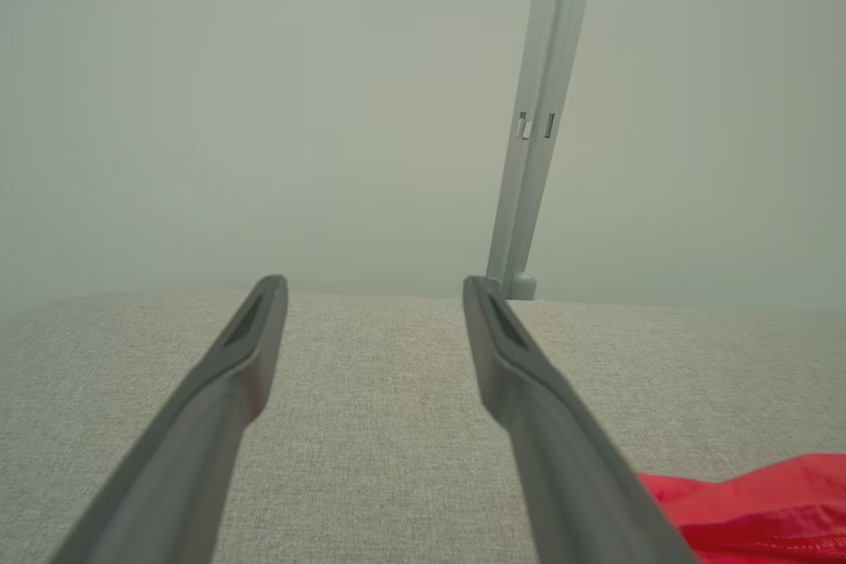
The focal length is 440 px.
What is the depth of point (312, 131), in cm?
62.5
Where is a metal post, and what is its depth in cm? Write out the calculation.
Location: (503, 265)
Edge pixels: (511, 120), (557, 128)
Span in pixels = sqrt((557 - 511)^2 + (128 - 120)^2) = 47 px
True span ≈ 7.0 cm
Depth = focal length * true span / span in pixels = 440 * 7.0 / 47 = 65.5 cm
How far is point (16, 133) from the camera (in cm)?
62.6
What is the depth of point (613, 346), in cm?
34.9
